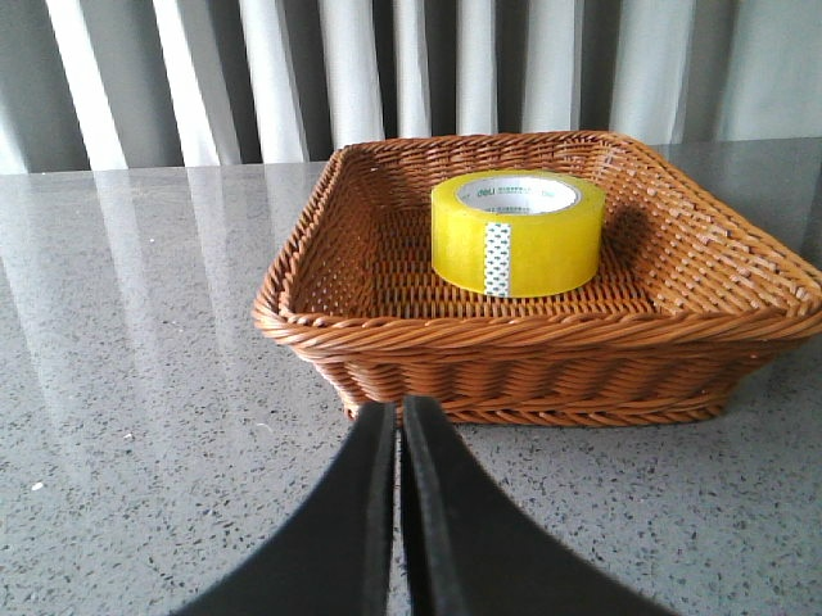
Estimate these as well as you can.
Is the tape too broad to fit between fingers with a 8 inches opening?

no

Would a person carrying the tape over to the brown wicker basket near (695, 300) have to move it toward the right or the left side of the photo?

right

